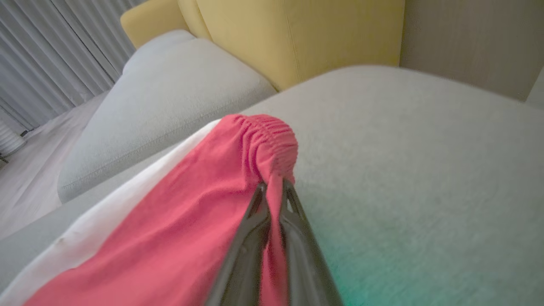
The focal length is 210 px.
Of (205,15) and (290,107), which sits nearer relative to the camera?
(290,107)

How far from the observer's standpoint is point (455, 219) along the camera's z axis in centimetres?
12.4

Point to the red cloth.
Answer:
(191,220)

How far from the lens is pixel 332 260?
12.7cm

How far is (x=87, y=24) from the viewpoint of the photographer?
242.0 centimetres

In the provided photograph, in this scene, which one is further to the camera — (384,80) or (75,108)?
(75,108)

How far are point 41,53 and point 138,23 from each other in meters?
1.503

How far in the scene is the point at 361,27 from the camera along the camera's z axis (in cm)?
42.2

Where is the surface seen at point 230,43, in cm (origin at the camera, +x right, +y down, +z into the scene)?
(-16.1, -48.5, 79.9)

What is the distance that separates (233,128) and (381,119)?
168mm

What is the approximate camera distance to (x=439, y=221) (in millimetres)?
126

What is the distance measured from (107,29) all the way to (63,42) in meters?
0.544

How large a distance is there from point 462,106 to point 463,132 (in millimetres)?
48

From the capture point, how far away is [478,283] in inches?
3.95

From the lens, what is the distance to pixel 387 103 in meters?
0.228

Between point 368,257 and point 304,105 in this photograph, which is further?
point 304,105

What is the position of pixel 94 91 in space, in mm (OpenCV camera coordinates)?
(-2447, -1083, 2790)

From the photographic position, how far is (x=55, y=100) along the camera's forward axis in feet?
8.742
